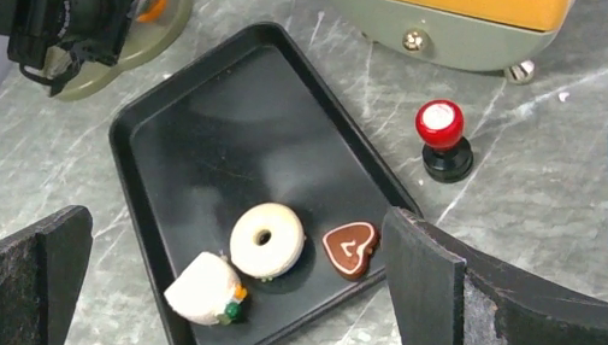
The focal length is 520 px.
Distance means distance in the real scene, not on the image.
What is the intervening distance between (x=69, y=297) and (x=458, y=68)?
430 mm

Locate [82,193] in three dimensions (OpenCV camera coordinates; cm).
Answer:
(-26.4, 2.5, 60.0)

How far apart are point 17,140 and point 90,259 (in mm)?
262

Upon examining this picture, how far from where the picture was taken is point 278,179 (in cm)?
52.0

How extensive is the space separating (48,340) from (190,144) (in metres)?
0.476

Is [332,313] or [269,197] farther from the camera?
[269,197]

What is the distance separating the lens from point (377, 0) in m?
0.462

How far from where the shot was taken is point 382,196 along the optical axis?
47.5 centimetres

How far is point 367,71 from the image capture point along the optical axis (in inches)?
21.57

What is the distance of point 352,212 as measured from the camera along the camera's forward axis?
1.563 ft

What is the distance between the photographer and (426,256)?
0.374 feet

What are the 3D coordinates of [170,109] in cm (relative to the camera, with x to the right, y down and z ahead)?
(-16.2, -7.6, 61.8)

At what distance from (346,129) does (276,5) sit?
0.748 ft

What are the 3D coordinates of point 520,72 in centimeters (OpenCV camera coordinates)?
(18.8, -8.7, 47.3)

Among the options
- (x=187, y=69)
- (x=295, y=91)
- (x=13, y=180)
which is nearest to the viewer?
(x=295, y=91)

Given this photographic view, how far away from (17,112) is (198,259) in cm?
44.6

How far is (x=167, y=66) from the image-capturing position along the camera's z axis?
65.8 cm

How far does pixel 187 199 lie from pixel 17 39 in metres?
0.240

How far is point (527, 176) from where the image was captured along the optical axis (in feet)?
1.456

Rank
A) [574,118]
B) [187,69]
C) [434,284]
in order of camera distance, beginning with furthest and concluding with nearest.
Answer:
[187,69] → [574,118] → [434,284]

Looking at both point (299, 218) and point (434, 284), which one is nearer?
point (434, 284)

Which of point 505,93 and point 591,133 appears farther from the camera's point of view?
point 505,93

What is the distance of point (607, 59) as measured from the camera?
1.546 ft
